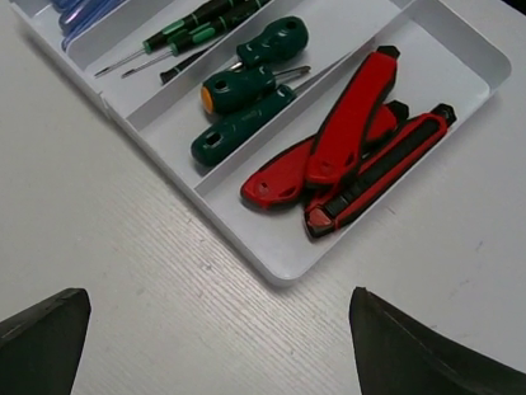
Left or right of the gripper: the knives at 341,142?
right

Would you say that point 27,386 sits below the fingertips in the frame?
yes

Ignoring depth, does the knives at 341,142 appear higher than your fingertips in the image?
yes

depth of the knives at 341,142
approximately 37.1cm

